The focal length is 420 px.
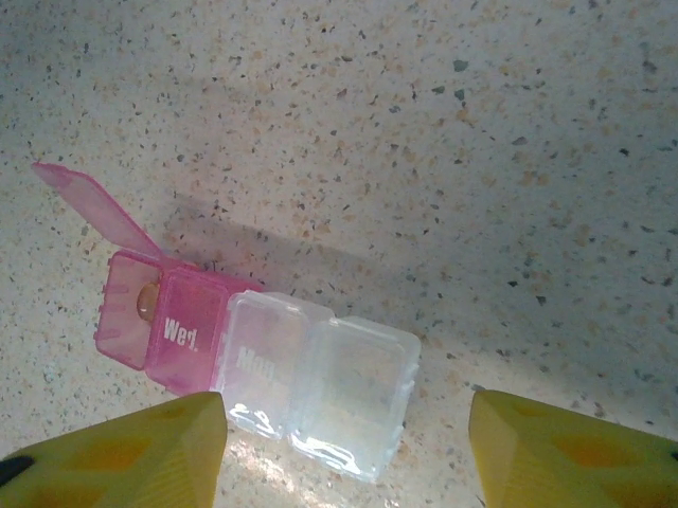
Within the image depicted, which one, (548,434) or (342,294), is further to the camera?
(342,294)

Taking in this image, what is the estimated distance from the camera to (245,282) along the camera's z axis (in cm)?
14.7

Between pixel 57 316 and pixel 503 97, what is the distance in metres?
0.209

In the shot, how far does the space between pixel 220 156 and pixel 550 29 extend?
115 mm

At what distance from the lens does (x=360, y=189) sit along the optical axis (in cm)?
13.5

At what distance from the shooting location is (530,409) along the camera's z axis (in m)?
0.080

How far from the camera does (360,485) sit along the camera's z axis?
0.134 meters

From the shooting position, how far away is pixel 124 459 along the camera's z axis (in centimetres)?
7.1

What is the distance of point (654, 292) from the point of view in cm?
10.4

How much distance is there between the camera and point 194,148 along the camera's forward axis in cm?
16.3

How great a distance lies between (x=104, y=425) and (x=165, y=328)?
6.6 centimetres

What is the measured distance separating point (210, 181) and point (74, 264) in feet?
0.278

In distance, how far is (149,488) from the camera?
0.199 feet

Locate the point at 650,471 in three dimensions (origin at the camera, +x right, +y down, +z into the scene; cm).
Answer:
(4.4, 3.1, 5.9)

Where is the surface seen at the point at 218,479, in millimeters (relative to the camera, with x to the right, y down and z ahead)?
(-46, 84, 156)

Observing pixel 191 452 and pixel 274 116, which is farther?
pixel 274 116

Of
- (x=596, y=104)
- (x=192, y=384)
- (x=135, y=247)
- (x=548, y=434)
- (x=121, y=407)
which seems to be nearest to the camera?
(x=548, y=434)
